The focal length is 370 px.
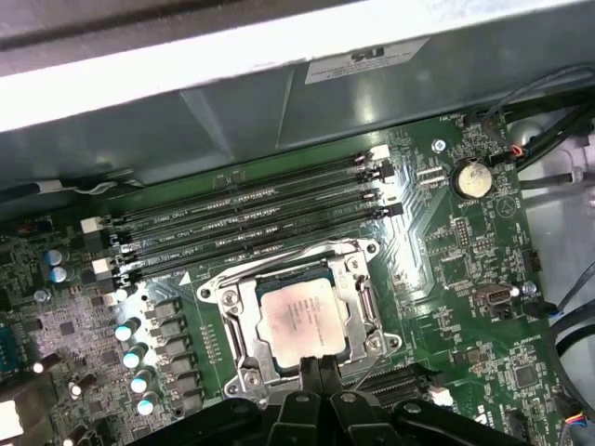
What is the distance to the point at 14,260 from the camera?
192 millimetres

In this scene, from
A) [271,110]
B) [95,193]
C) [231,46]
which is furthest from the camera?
[95,193]

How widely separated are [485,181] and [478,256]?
4.4 cm

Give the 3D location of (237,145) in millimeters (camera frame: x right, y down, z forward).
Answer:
(-25, -36, 160)

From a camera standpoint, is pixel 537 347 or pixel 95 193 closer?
pixel 95 193

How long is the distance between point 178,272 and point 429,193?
0.15 metres

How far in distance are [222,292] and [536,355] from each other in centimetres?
19.3

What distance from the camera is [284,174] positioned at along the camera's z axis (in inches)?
7.91

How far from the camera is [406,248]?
0.695 ft

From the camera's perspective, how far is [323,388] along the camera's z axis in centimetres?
12.4

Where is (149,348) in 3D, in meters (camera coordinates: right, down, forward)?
(-0.080, 0.066, 0.201)

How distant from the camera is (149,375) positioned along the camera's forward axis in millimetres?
199

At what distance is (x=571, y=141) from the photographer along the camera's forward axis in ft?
0.78

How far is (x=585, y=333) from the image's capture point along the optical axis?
8.97 inches

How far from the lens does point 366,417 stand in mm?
97

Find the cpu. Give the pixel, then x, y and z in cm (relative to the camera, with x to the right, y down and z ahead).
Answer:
(300, 320), at (0.2, 5.0, 19.9)

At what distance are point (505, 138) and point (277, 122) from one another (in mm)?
153

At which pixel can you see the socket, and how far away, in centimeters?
(234, 311), 20.2 centimeters

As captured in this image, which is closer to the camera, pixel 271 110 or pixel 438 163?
pixel 271 110
